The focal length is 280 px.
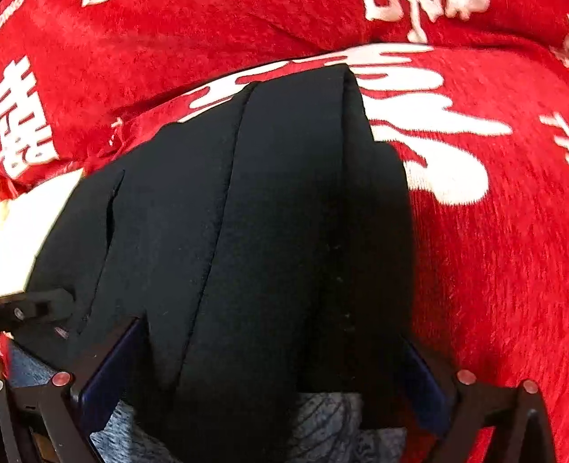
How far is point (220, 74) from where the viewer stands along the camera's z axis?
0.346 meters

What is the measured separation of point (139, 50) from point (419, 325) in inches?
18.10

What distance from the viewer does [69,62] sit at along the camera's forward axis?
1.063 ft

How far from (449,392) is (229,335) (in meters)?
0.072

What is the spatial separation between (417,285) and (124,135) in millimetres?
473

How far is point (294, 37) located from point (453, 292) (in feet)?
1.117

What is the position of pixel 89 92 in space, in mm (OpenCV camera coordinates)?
(-351, -262, 366)

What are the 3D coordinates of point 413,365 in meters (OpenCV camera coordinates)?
(0.044, 0.044, 0.078)

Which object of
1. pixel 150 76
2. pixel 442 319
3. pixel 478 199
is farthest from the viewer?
pixel 150 76

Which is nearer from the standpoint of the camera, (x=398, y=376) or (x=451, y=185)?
(x=398, y=376)

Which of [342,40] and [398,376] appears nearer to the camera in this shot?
[398,376]

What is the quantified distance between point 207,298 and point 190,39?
36.3cm

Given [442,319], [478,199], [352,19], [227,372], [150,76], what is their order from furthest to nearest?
[150,76]
[352,19]
[478,199]
[442,319]
[227,372]

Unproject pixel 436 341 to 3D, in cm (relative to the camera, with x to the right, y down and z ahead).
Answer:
(6.4, 4.5, 9.6)

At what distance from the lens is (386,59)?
0.832 ft

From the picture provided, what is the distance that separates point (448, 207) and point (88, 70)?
0.553 meters

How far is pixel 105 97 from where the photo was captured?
0.374 m

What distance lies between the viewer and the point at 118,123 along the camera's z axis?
433mm

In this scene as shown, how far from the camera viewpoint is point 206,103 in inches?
13.15

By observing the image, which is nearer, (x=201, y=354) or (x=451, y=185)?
(x=201, y=354)

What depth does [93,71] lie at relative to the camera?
337 mm

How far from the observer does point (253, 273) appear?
0.088 metres

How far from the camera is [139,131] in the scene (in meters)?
0.386
